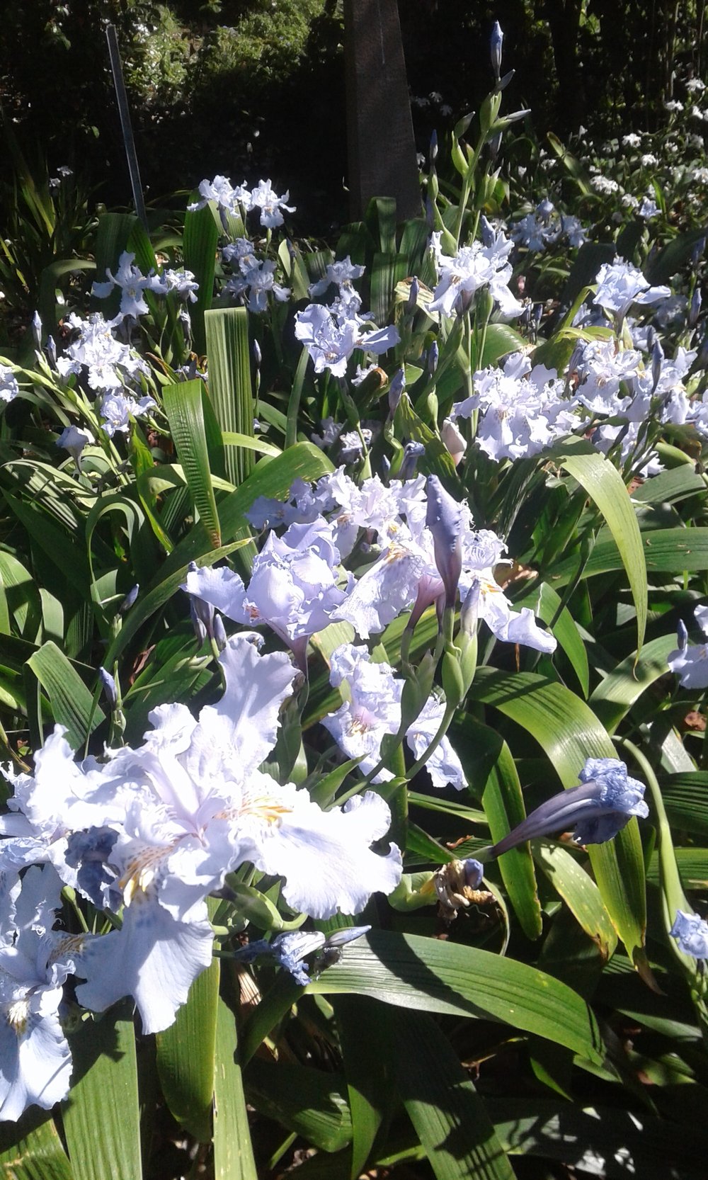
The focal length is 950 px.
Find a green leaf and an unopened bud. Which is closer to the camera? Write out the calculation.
Green leaf: pixel (461, 986), depth ≈ 45.7 cm
Unopened bud: pixel (445, 535), depth ≈ 39.6 cm
Compare the depths: 39.6 < 45.7
Closer to the camera: unopened bud
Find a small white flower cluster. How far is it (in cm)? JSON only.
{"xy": [244, 200], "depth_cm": 100.3}
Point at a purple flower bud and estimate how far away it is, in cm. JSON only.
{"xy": [585, 807], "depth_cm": 40.3}
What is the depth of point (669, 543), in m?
0.679
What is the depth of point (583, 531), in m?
0.684
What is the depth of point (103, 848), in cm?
34.1
